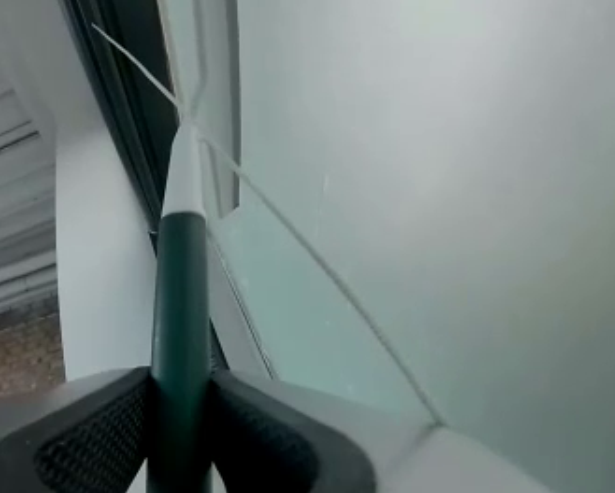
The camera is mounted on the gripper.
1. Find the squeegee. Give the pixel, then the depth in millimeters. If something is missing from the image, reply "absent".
(180, 292), 83 mm
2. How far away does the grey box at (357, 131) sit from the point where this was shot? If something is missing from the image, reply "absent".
absent
